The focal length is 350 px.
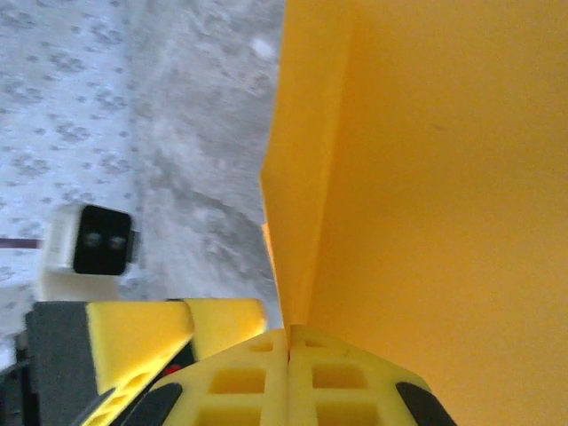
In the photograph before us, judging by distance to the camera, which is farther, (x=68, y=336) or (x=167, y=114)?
(x=167, y=114)

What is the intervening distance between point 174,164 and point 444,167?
1.266 ft

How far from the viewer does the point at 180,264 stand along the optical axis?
1.529 feet

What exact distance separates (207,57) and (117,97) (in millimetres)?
378

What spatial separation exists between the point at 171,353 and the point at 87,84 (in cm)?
61.9

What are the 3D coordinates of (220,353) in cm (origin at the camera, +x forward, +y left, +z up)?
(7.7, 1.4, -3.1)

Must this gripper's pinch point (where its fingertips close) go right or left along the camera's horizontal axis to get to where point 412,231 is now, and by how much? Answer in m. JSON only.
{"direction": "right", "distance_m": 0.046}

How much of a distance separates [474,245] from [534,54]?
6.3 centimetres

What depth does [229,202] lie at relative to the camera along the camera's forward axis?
32.6 centimetres

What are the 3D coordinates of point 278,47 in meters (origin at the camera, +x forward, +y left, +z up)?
(0.239, 0.005, 0.115)

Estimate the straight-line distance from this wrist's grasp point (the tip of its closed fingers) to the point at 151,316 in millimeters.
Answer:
73

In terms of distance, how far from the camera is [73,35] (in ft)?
1.917

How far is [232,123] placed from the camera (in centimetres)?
30.5

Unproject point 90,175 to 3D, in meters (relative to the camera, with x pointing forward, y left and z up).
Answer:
(0.619, 0.349, 0.069)

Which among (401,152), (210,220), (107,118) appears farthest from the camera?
(107,118)

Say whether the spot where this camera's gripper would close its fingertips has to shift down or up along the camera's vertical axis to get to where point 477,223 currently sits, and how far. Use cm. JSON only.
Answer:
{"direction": "up", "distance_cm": 3.2}

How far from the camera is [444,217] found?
12.2 centimetres

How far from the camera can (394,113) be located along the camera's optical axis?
13.2 cm

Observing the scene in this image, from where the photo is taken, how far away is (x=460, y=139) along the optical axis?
11.9 cm

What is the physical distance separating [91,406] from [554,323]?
6.14 inches

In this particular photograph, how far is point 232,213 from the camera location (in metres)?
0.323

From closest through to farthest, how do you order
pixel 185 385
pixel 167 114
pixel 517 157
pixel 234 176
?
pixel 185 385 → pixel 517 157 → pixel 234 176 → pixel 167 114

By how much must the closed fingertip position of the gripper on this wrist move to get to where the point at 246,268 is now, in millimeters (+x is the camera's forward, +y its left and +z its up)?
(215, 36, -14)

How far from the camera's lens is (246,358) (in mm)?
73

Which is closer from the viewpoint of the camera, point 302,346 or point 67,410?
point 302,346

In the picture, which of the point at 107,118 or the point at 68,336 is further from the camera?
the point at 107,118

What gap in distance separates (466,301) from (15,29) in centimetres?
72.0
